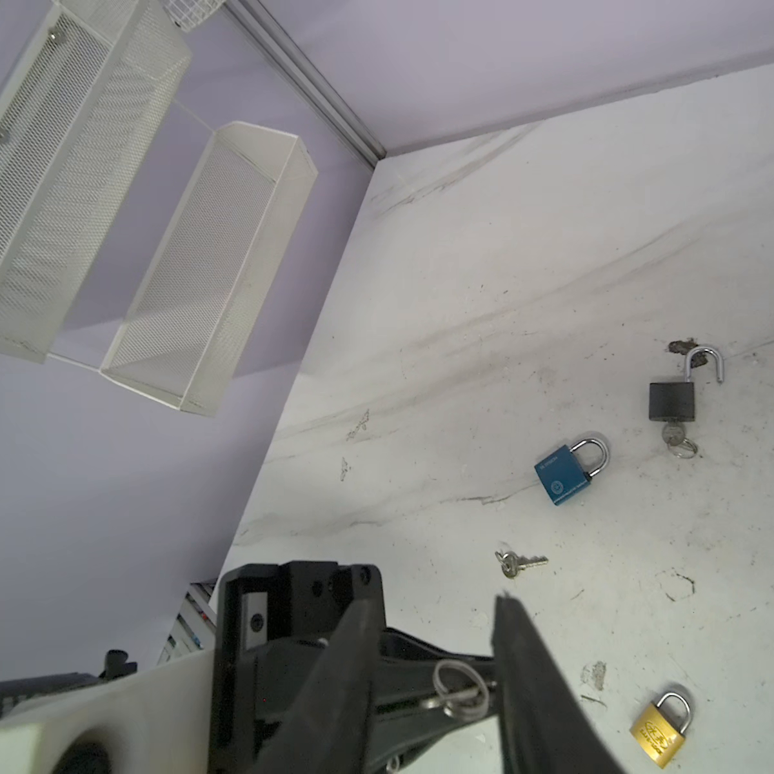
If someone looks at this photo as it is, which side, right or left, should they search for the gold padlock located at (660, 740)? Right.
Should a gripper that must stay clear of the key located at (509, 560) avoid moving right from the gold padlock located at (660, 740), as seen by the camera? No.
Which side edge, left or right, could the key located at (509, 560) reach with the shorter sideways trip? Right.
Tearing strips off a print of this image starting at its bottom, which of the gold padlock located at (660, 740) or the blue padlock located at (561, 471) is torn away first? The gold padlock.
